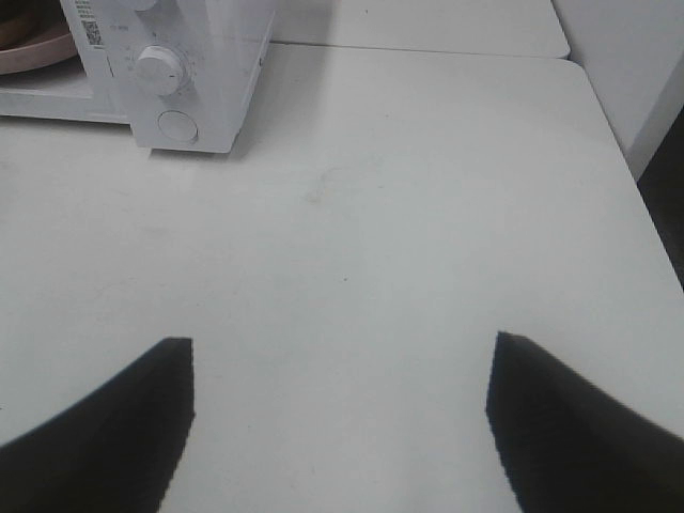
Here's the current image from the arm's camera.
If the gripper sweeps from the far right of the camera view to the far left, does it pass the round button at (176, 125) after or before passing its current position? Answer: after
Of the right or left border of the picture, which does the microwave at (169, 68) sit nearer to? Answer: left
